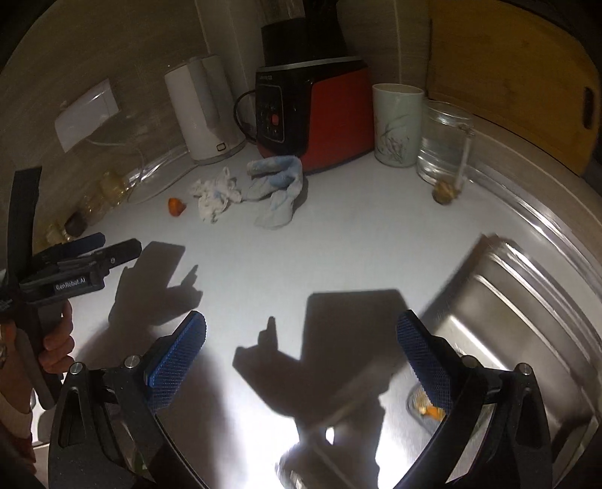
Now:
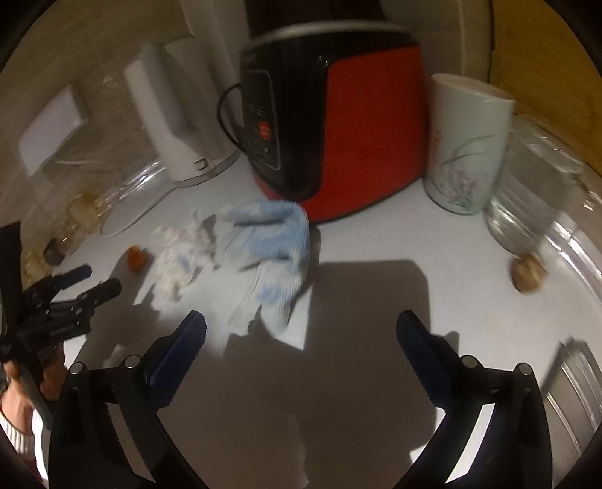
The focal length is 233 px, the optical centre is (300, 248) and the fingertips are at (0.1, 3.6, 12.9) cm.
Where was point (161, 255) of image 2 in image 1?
[203, 195]
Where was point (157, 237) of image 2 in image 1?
[194, 189]
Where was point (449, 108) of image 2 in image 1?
[381, 102]
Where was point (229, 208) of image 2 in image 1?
[254, 162]
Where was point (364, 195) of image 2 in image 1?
[334, 157]
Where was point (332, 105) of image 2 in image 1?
[314, 105]
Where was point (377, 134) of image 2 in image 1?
[340, 120]
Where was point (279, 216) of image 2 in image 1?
[285, 165]
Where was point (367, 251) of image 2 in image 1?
[336, 187]
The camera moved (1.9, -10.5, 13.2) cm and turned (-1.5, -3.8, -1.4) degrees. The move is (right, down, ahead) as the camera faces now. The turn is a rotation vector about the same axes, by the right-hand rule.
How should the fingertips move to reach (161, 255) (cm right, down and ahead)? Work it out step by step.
Same point in image 1: (203, 195)
Lens distortion: too large to triangulate
Depth ≈ 22.9 cm
Right of the camera ≈ -15.8 cm
Down from the camera ≈ 0.8 cm
From the fingertips = (right, down, depth) - fingertips = (-15.8, 0.8, 22.9) - (0.1, 3.6, 12.9) = (-15.9, -2.8, 10.0) cm
Between the fingers? no
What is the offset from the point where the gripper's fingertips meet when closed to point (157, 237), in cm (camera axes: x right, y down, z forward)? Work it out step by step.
Same point in image 1: (194, 189)
Lens distortion: too large to triangulate
Depth ≈ 24.3 cm
Right of the camera ≈ -17.4 cm
Down from the camera ≈ -1.3 cm
From the fingertips = (right, down, depth) - fingertips = (-17.4, -1.3, 24.3) - (0.1, 3.6, 12.9) = (-17.5, -4.9, 11.4) cm
Between the fingers? no
